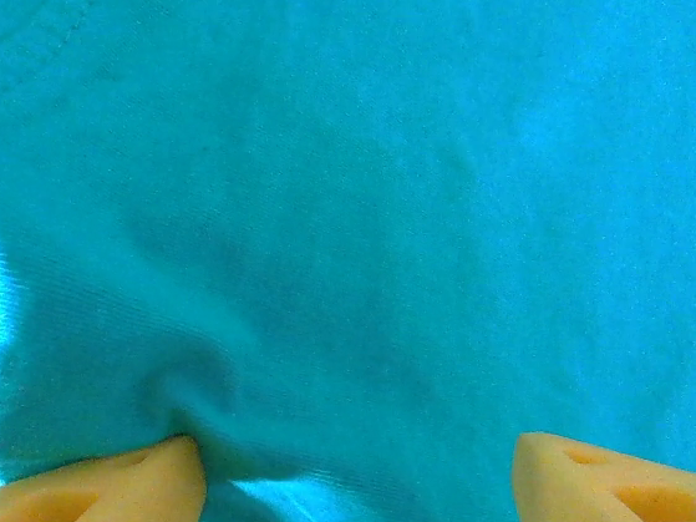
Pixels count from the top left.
[request] In this image, which is closer: the surface at (370, 11) or the surface at (610, 294)? Answer in a sentence.
[reply] That would be the surface at (370, 11).
[request] Roughly how far is the surface at (100, 212) from the teal cloth at (370, 224) in the actual scene? Tell me briefly.
[reply] Just about 0.05 metres.
[request] If you measured from the camera, would the teal cloth at (370, 224) or the surface at (100, 212) be closer? Answer in a sentence.
[reply] The surface at (100, 212) is closer to the camera.
[request] Give me the depth of the surface at (203, 268). Tell me briefly.
[reply] About 0.09 metres from the camera.
[request] Distance of the surface at (300, 366) from the lens? Answer in a sentence.
[reply] It's about 0.10 metres away.
[request] From the viewpoint of this shot, is the surface at (13, 339) under 0.1 metres away? (Y/N)
[reply] Y
[request] camera to the surface at (191, 272) distance pls
Answer in a sentence.
[reply] Its depth is about 0.09 metres.
[request] Distance between the surface at (610, 294) and the surface at (203, 268) please
Tell me briefly.
[reply] 0.12 metres or so.
